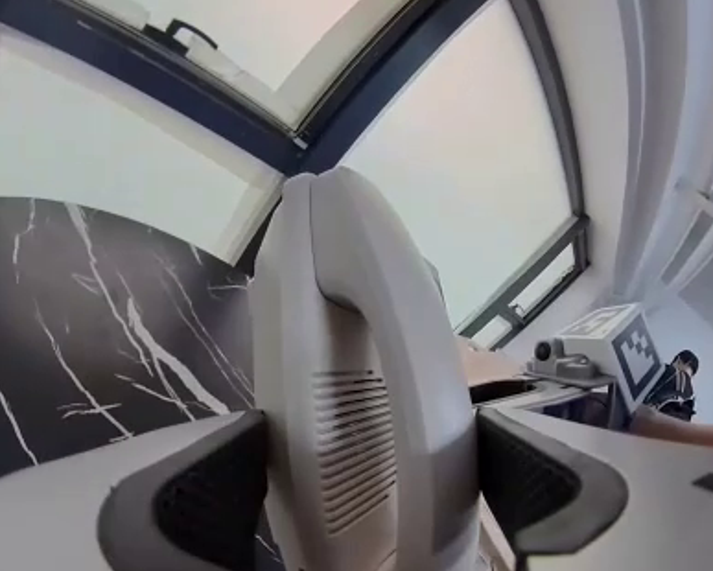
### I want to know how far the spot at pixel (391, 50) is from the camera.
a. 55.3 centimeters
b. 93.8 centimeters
a.

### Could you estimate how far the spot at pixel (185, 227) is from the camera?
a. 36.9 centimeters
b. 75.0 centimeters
b.

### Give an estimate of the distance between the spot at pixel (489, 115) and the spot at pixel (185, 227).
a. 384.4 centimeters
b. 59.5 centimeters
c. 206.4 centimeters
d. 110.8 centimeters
d.

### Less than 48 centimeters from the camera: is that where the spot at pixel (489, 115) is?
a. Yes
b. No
b.

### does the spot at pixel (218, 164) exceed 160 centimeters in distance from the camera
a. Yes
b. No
b.

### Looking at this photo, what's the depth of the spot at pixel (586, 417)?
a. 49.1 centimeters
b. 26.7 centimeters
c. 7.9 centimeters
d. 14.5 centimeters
d.

